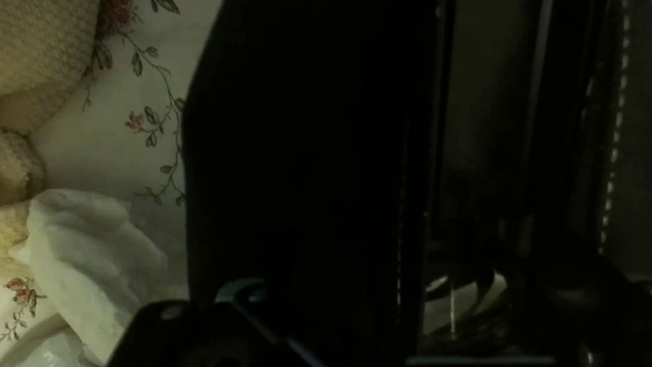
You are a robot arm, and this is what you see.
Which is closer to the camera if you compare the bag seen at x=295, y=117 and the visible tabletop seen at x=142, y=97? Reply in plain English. Comparing how far the bag seen at x=295, y=117 and the visible tabletop seen at x=142, y=97 are from the camera, the nearer is the bag.
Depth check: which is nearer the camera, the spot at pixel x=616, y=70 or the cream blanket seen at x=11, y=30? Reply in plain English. Looking at the spot at pixel x=616, y=70 and the cream blanket seen at x=11, y=30, what sits nearer the lens is the spot at pixel x=616, y=70.
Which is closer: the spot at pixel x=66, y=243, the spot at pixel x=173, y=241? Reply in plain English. Of the two, the spot at pixel x=66, y=243 and the spot at pixel x=173, y=241, the one nearest the camera is the spot at pixel x=66, y=243.
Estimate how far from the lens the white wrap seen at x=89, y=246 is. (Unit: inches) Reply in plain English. Relative to the camera, the white wrap seen at x=89, y=246 sits at a depth of 8.7 in.
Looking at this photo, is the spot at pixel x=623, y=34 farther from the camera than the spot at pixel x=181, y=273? no
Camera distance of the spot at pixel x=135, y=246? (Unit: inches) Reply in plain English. By my estimate, the spot at pixel x=135, y=246 is 9.3 in from the camera.
